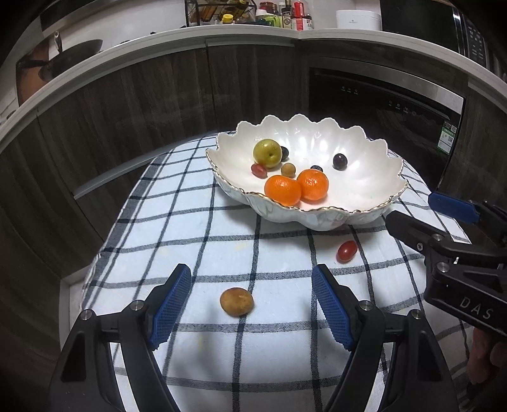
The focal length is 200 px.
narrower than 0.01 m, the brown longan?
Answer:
no
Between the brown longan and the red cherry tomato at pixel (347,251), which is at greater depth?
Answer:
I think the red cherry tomato.
